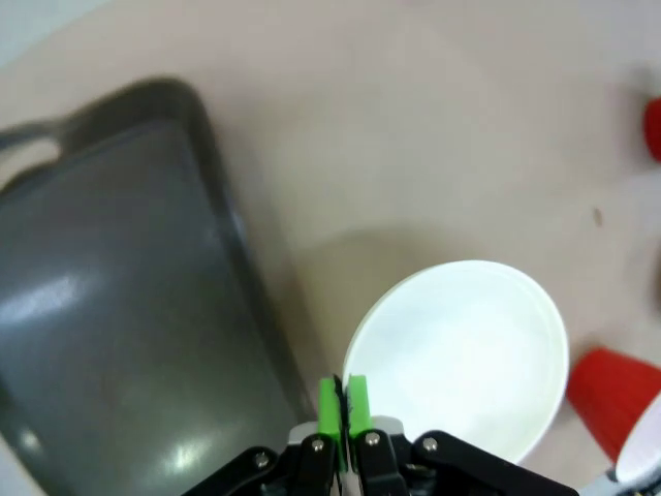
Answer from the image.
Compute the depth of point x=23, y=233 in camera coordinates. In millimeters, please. 196
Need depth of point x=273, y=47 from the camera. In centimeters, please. 19.3
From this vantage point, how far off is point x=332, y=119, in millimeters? 207
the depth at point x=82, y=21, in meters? 0.171
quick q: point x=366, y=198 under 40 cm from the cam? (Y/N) Y
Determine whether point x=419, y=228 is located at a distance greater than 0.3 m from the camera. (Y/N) N
